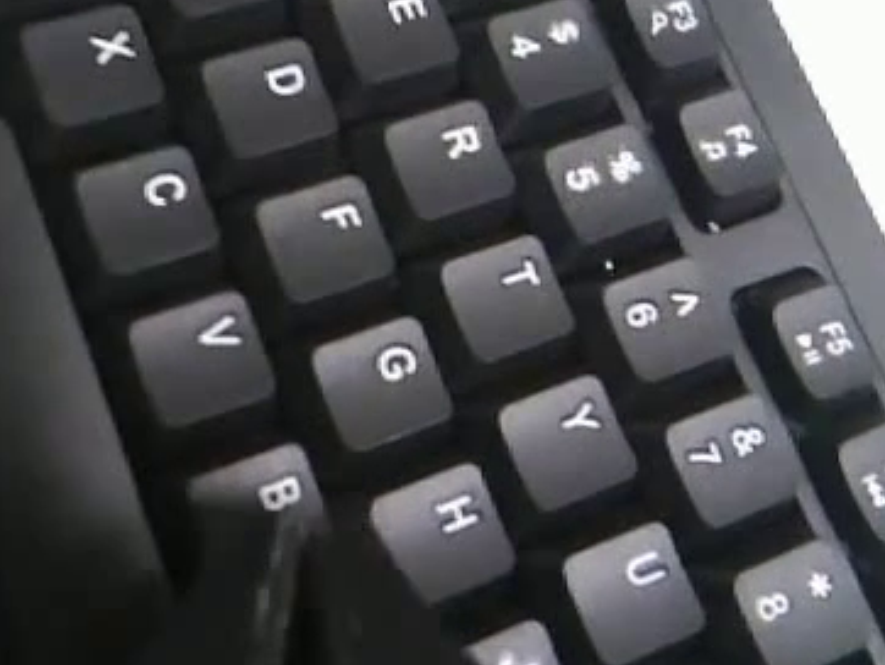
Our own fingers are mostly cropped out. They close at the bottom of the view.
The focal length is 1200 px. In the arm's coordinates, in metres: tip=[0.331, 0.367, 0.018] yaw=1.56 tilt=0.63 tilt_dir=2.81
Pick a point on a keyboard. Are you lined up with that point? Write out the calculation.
Keyboard: at (311, 103)
Going straight down, the gripper lands at: (270, 657)
Gap right in the picture ≈ 0.004 m
Gap up in the picture ≈ 0.066 m
Picture right, in the arm's axes = (cos(yaw), sin(yaw)) = (cos(1.56), sin(1.56)) = (0.011, 1.000)
Picture up, in the arm's axes = (-sin(yaw), cos(yaw)) = (-1.000, 0.011)
Move = gap right × picture right + gap up × picture up = 0.004 × (0.011, 1.000) + 0.066 × (-1.000, 0.011) = (-0.066, 0.005) m
Target = tip + move = (0.331, 0.367) + (-0.066, 0.005) = (0.265, 0.372) m
Length of the move = √((-0.066)² + 0.005²) = 0.066 m
Lined up (within 0.02 m)? 0.066 ≥ 0.02, so no
